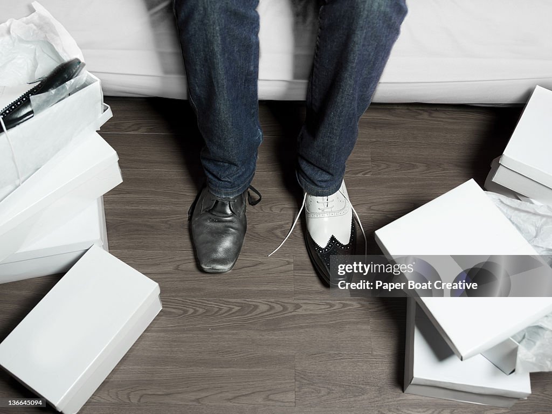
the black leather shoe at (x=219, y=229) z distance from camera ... 160 cm
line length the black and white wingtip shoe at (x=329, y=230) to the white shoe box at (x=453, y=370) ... 37 cm
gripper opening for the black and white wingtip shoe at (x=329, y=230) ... 10 cm
